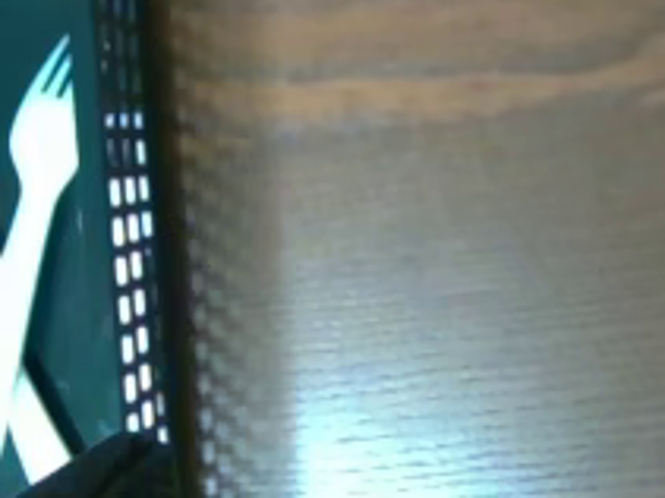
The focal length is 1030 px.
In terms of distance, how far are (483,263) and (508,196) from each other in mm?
25

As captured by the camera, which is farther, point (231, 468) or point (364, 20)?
point (231, 468)

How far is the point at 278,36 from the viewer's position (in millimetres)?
369

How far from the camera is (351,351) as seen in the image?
1.233 ft

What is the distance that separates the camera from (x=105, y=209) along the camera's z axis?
30.8 cm

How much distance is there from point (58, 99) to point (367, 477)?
0.173 meters

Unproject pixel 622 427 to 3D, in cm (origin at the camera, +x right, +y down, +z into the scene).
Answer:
(10.3, 6.3, 36.0)

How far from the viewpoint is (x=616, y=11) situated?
0.345m

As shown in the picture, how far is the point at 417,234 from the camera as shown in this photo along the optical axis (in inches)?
14.45

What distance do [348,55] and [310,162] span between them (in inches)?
1.60

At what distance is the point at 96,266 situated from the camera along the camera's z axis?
31.1cm

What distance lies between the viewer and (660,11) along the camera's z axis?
34.2cm

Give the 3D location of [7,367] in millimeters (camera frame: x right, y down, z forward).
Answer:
(-110, 40, 381)

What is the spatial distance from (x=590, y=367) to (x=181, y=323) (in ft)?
0.485

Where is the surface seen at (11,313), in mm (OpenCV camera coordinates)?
(-110, 21, 381)

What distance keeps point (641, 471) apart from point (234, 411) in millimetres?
147

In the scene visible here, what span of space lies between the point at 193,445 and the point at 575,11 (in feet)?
0.683

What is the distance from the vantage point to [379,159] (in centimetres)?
36.7

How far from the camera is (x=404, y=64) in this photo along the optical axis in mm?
362
